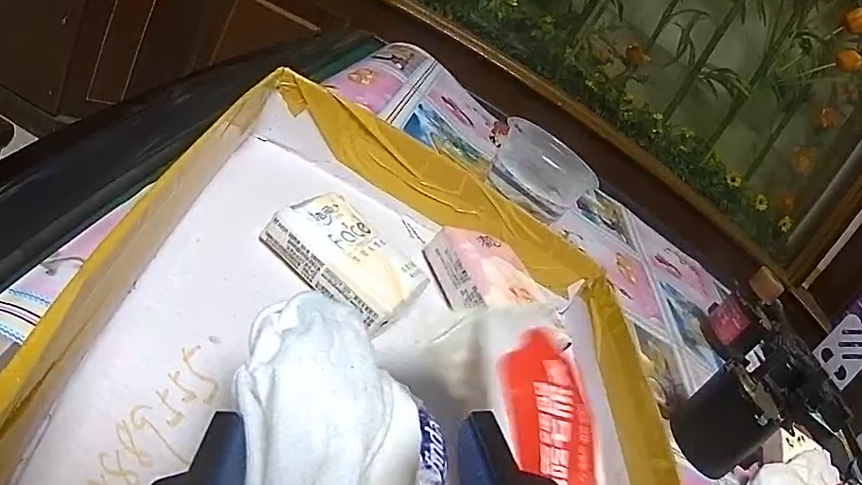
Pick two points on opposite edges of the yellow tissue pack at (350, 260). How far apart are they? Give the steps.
Real size ~ 6.7 cm
Edges: (286, 207), (406, 307)
Size in pixels = sqrt((406 - 286)**2 + (307 - 207)**2) = 156 px
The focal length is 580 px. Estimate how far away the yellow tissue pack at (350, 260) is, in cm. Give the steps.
Depth = focal length * real size / size in pixels = 580 * 6.7 / 156 = 24.9 cm
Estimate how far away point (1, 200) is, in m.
0.203
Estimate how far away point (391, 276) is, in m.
0.249
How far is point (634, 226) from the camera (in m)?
0.647
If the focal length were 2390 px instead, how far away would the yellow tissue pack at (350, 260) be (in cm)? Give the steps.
Depth = focal length * real size / size in pixels = 2390 * 6.7 / 156 = 102.6 cm
